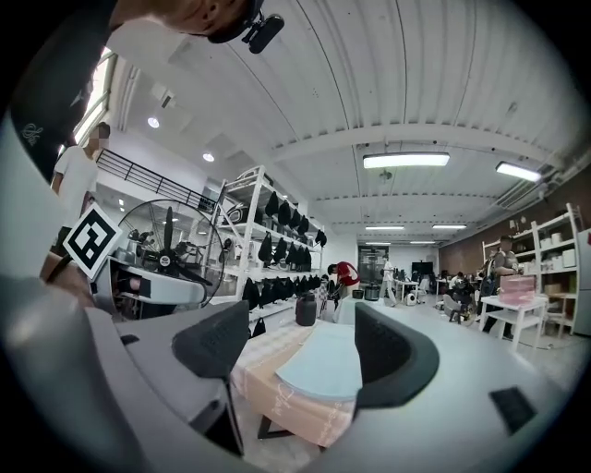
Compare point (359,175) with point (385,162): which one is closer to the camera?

Point (385,162)

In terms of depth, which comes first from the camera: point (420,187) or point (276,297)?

Point (276,297)

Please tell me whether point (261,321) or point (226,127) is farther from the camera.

Point (226,127)

